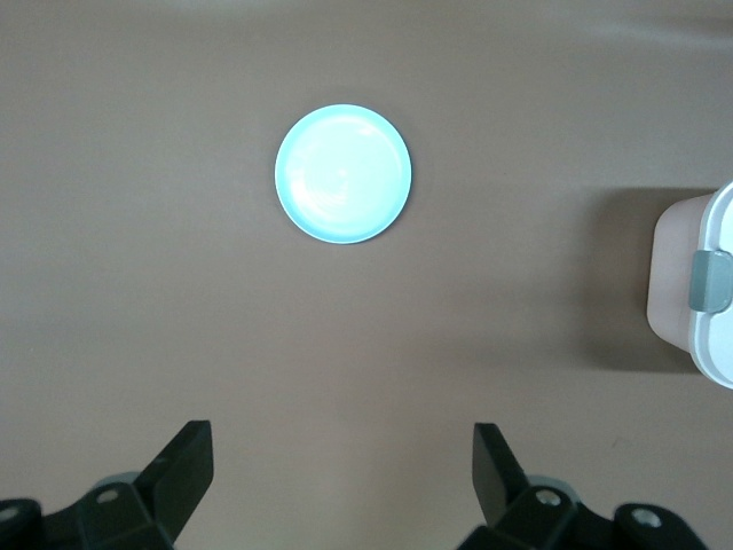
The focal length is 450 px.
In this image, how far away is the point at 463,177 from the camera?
2.013 ft

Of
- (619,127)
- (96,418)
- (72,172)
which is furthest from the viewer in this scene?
(96,418)

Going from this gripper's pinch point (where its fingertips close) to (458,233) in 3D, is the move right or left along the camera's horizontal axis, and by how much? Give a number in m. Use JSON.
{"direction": "right", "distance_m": 0.134}

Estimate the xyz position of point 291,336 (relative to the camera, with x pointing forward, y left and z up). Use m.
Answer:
(0.648, 0.115, -0.082)

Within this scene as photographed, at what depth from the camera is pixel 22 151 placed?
0.635 m

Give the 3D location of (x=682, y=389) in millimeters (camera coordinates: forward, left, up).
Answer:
(633, -449, -157)

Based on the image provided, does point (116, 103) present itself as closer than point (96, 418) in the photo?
Yes

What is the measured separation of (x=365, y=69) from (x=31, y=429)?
0.738 metres

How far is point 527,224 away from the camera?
617 millimetres

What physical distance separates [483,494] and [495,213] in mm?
527

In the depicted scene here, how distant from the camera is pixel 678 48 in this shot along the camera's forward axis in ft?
1.914

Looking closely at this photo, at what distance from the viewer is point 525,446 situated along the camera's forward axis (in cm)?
65.2

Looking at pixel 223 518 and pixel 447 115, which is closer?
pixel 447 115

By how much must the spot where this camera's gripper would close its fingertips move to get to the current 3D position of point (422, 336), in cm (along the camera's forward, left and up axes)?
(47.6, -8.5, -1.9)

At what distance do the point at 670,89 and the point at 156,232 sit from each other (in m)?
0.738

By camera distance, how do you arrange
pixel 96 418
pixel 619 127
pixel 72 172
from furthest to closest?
pixel 96 418 → pixel 72 172 → pixel 619 127

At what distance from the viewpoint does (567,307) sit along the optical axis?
0.627 m

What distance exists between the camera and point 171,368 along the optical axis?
0.662 meters

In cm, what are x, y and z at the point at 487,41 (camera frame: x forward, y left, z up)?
(59.3, -15.8, 32.0)

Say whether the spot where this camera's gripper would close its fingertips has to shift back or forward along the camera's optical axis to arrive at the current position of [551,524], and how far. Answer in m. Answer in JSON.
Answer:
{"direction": "back", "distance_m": 0.069}

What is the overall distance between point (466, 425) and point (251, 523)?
0.366m

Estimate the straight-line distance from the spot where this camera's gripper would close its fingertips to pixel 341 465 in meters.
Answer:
0.549

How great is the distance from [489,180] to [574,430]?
0.383m

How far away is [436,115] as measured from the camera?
1.988 feet

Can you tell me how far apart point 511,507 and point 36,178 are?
77.0 centimetres

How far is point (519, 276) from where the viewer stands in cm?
62.5

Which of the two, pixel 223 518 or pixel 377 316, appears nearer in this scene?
pixel 377 316
